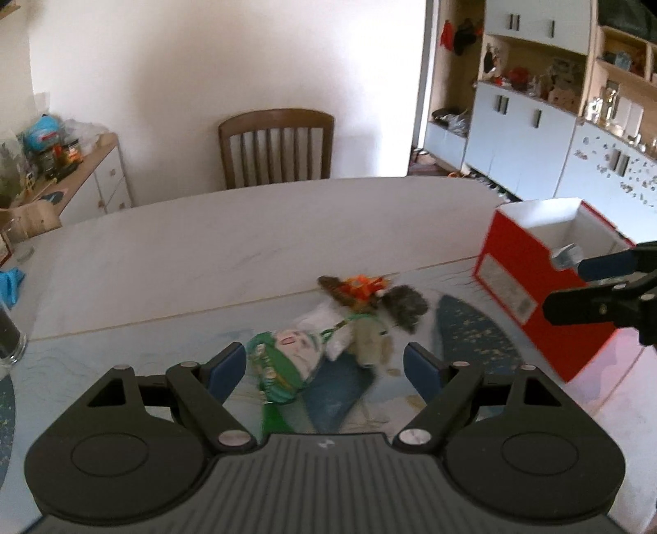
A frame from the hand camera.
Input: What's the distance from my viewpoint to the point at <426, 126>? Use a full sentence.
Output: The point at <426, 126> appears at a camera distance of 283.9 centimeters.
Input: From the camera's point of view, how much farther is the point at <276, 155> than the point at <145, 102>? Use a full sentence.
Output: The range offset of the point at <276, 155> beyond the point at <145, 102> is 31.9 centimeters.
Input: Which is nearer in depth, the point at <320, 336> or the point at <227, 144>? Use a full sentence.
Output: Of the point at <320, 336> and the point at <227, 144>, the shallower in depth is the point at <320, 336>.
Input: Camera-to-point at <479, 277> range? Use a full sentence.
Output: From where the picture was taken, the point at <479, 277> is about 38.3 centimeters away.
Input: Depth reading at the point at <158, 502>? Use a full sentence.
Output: The range from the camera to the point at <158, 502> is 3.8 centimeters.
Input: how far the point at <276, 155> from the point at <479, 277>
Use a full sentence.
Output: The direct distance between the point at <276, 155> and the point at <479, 277> works out to 102.4 centimeters.
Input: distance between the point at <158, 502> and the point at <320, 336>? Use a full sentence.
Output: A straight line from the point at <158, 502> to the point at <320, 336> would be 23.8 centimeters long.
